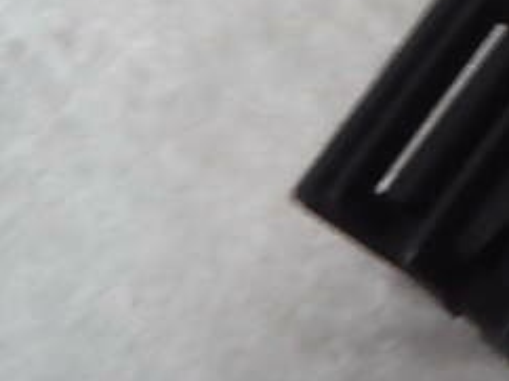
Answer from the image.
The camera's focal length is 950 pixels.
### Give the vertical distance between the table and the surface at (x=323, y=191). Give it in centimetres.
7.8

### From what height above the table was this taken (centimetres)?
32.5

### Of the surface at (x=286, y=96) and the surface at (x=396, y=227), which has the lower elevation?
surface at (x=286, y=96)

